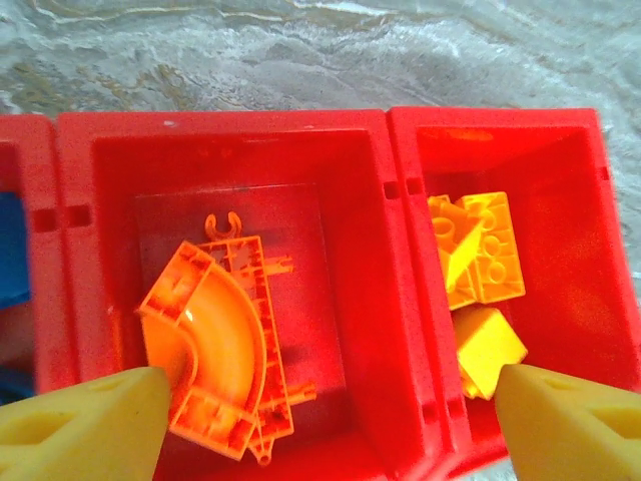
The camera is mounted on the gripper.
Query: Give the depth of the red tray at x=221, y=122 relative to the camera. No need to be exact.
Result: around 14 cm
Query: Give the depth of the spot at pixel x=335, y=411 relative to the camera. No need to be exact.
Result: around 22 cm
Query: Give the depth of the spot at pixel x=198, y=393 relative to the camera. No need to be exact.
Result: around 15 cm
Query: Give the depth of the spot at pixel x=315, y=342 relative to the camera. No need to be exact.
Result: around 22 cm
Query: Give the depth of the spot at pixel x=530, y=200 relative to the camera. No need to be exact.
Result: around 23 cm
